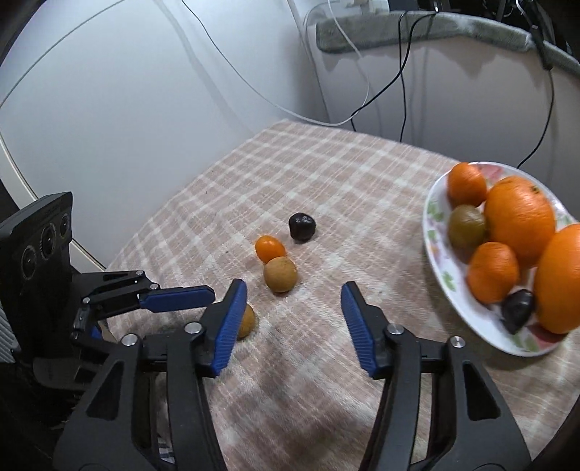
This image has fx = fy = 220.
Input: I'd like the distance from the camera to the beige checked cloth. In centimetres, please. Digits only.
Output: 11.4
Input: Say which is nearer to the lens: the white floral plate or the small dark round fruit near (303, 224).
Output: white floral plate
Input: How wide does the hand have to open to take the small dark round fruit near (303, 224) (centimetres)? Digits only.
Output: 2.3
